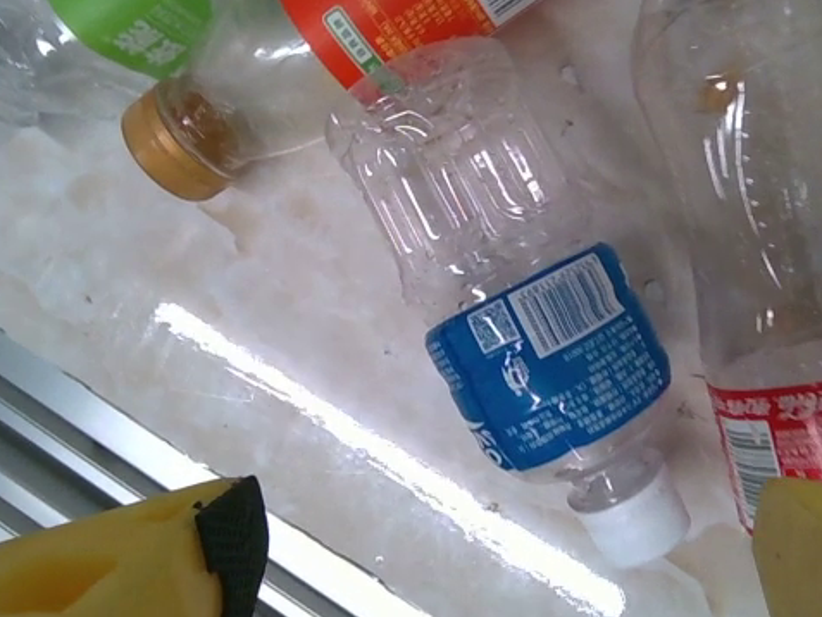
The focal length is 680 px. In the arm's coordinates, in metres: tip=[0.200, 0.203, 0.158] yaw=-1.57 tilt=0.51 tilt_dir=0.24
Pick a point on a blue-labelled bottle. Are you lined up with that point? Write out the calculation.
Blue-labelled bottle: at (529, 335)
Going straight down, the gripper lands at: (548, 403)
Error right in the picture ≈ -0.005 m
Error up in the picture ≈ 0.018 m
Picture right, in the arm's axes = (cos(yaw), sin(yaw)) = (cos(-1.57), sin(-1.57)) = (0.001, -1.000)
Picture up, in the arm's axes = (-sin(yaw), cos(yaw)) = (1.000, 0.001)
Move = error right × picture right + error up × picture up = -0.005 × (0.001, -1.000) + 0.018 × (1.000, 0.001) = (0.018, 0.005) m
Goal = tip + move = (0.200, 0.203) + (0.018, 0.005) = (0.218, 0.208) m
Distance to move = √(0.018² + 0.005²) = 0.019 m
Lined up (within 0.02 m)? 0.019 < 0.02, so yes
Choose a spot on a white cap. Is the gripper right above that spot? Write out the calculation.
White cap: at (628, 519)
Going straight down, the gripper lands at: (548, 403)
Error right in the picture ≈ 0.021 m
Error up in the picture ≈ -0.036 m
Picture right, in the arm's axes = (cos(yaw), sin(yaw)) = (cos(-1.57), sin(-1.57)) = (0.001, -1.000)
Picture up, in the arm's axes = (-sin(yaw), cos(yaw)) = (1.000, 0.001)
Move = error right × picture right + error up × picture up = 0.021 × (0.001, -1.000) + (-0.036) × (1.000, 0.001) = (-0.036, -0.021) m
Goal = tip + move = (0.200, 0.203) + (-0.036, -0.021) = (0.164, 0.182) m
Distance to move = √((-0.036)² + (-0.021)²) = 0.042 m
Lined up (within 0.02 m)? 0.042 ≥ 0.02, so no
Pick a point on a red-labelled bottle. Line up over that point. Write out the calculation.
Red-labelled bottle: at (815, 421)
Going straight down, the gripper lands at: (548, 403)
Error right in the picture ≈ 0.068 m
Error up in the picture ≈ -0.005 m
Picture right, in the arm's axes = (cos(yaw), sin(yaw)) = (cos(-1.57), sin(-1.57)) = (0.001, -1.000)
Picture up, in the arm's axes = (-sin(yaw), cos(yaw)) = (1.000, 0.001)
Move = error right × picture right + error up × picture up = 0.068 × (0.001, -1.000) + (-0.005) × (1.000, 0.001) = (-0.005, -0.068) m
Goal = tip + move = (0.200, 0.203) + (-0.005, -0.068) = (0.195, 0.135) m
Distance to move = √((-0.005)² + (-0.068)²) = 0.068 m
Lined up already (within 0.02 m)? 0.068 ≥ 0.02, so no
